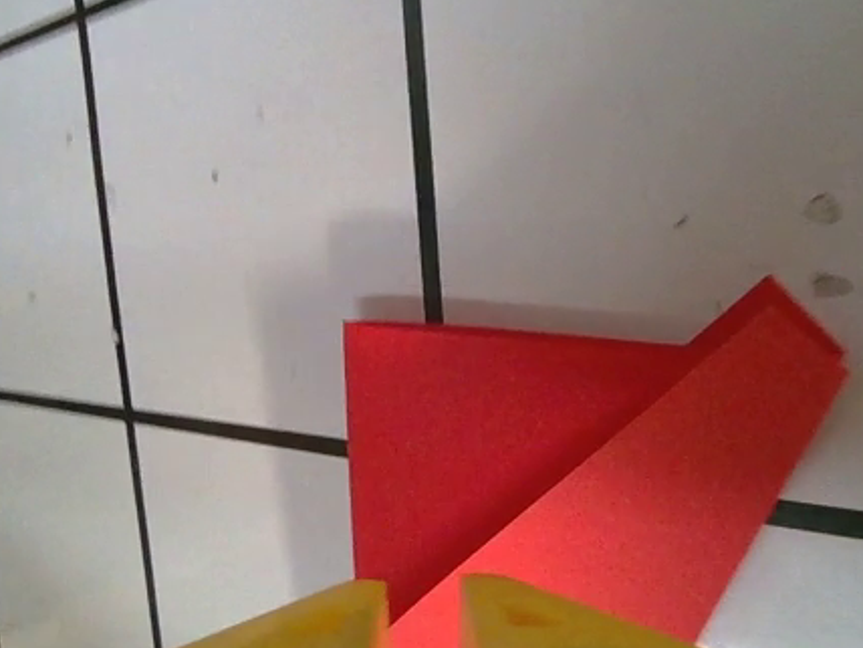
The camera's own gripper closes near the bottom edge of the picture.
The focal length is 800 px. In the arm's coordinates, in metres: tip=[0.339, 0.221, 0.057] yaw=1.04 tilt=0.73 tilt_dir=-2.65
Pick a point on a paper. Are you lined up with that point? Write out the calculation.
Paper: at (567, 443)
Spot straight below the gripper: (548, 540)
Offset right in the picture ≈ 0.000 m
Offset up in the picture ≈ 0.014 m
Picture right, in the arm's axes = (cos(yaw), sin(yaw)) = (cos(1.04), sin(1.04)) = (0.506, 0.862)
Picture up, in the arm's axes = (-sin(yaw), cos(yaw)) = (-0.862, 0.506)
Move = offset right × picture right + offset up × picture up = 0.000 × (0.506, 0.862) + 0.014 × (-0.862, 0.506) = (-0.012, 0.007) m
Target = tip + move = (0.339, 0.221) + (-0.012, 0.007) = (0.327, 0.228) m
Distance to move = √((-0.012)² + 0.007²) = 0.014 m
Lined up (within 0.02 m)? 0.014 < 0.02, so yes
